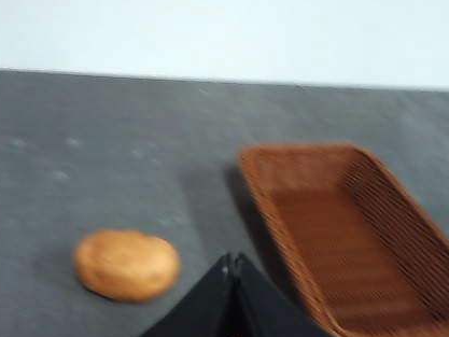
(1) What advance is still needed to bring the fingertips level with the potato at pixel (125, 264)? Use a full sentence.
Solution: The potato at pixel (125, 264) lies ahead of the gripper tips, along the gripper axis, by 10in.
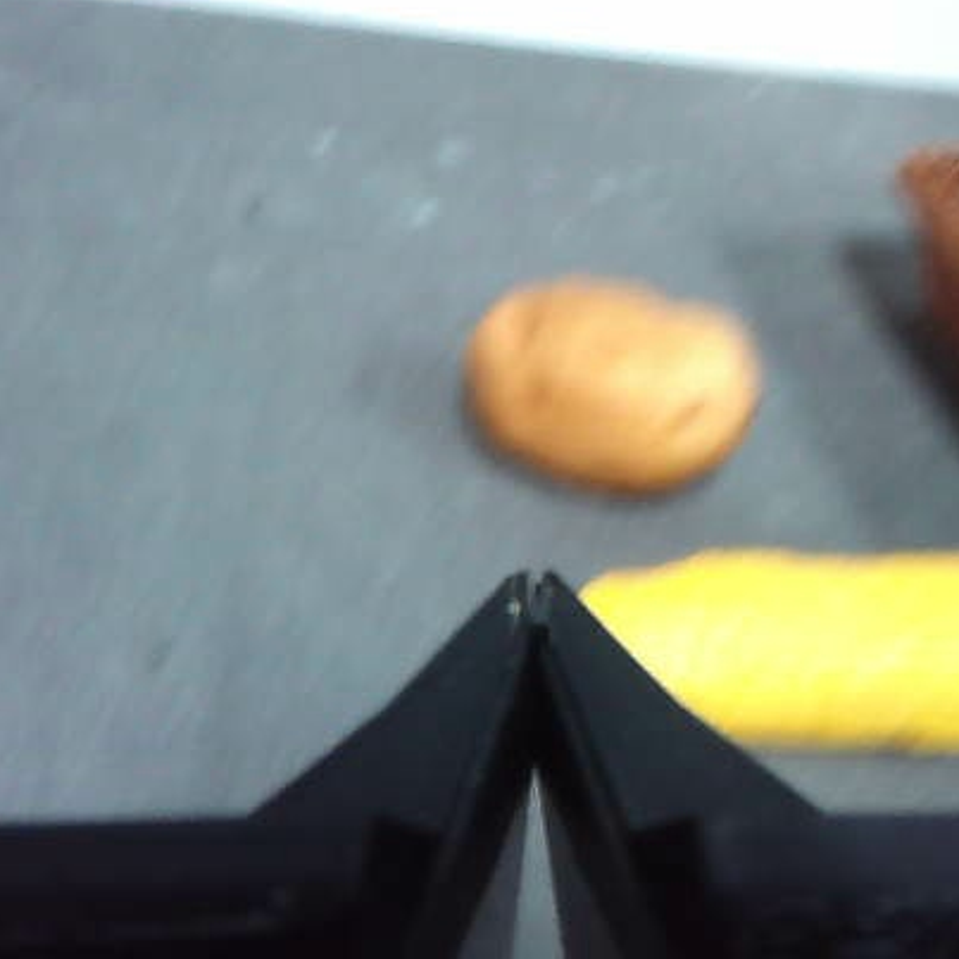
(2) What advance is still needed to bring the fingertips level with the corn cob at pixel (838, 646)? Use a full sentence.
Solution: The corn cob at pixel (838, 646) lies ahead of the gripper tips, along the gripper axis, by 4in.
